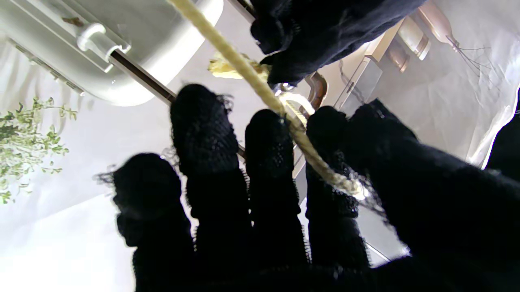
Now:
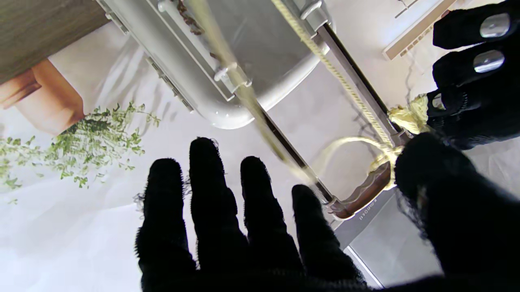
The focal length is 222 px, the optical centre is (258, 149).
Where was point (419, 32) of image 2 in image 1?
out of view
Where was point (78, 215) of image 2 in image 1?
[12, 231]
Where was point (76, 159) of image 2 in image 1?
out of view
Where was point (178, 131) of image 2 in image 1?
[102, 120]
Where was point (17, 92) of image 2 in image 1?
out of view
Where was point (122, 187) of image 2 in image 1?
[54, 192]
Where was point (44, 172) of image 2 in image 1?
out of view
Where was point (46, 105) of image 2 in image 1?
out of view
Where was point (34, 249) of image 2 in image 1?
out of view
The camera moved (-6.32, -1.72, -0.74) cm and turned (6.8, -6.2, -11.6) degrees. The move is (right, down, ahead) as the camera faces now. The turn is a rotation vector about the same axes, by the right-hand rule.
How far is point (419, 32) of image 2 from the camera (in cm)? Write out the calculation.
Match in image 1: out of view, so can't triangulate
Depth ≈ 54.3 cm
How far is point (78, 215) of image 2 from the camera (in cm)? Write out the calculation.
Match in image 1: (12, 231)
Lens distortion: too large to triangulate
Depth ≈ 37.3 cm
